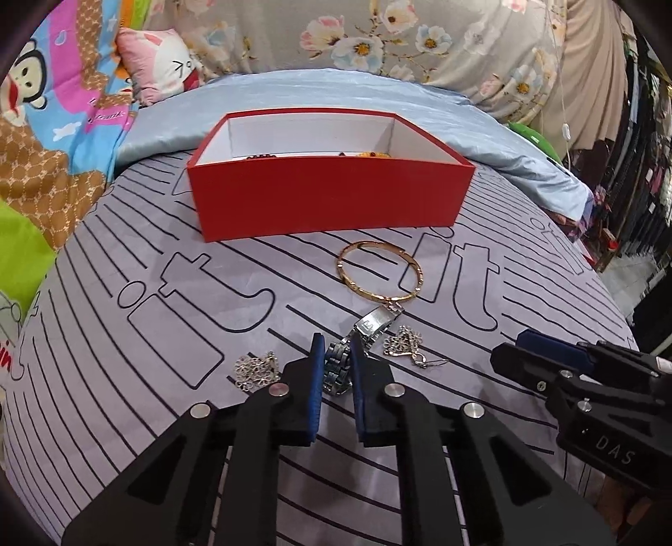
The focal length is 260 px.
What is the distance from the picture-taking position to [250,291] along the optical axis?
160 millimetres

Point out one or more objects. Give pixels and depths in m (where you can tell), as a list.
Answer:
- light blue pillow (294,101): 0.441 m
- silver metal watch (365,334)
- pink pillow (156,63)
- open red box (328,202): 0.186 m
- gold bangle (380,271)
- silver chain (403,345)

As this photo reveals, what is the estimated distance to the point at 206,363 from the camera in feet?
0.405

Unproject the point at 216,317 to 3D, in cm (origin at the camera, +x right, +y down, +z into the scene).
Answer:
(-7.3, 2.7, 14.4)

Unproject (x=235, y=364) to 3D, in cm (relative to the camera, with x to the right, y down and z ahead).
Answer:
(-5.5, 5.0, 12.6)

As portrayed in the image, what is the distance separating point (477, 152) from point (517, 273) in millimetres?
311

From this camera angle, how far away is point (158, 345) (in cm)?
12.4

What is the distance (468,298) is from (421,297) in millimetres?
40

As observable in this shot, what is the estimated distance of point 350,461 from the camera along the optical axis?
98 millimetres

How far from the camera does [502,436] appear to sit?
5.0 centimetres

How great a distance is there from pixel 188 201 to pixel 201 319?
0.148 meters

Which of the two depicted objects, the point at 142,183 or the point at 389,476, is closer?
the point at 389,476

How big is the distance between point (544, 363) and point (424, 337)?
76mm

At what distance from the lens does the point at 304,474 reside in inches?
3.63

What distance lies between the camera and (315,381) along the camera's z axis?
0.086m

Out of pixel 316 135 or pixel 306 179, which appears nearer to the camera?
pixel 306 179

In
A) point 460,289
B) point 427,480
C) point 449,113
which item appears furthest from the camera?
point 449,113

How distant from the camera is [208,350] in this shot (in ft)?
0.424
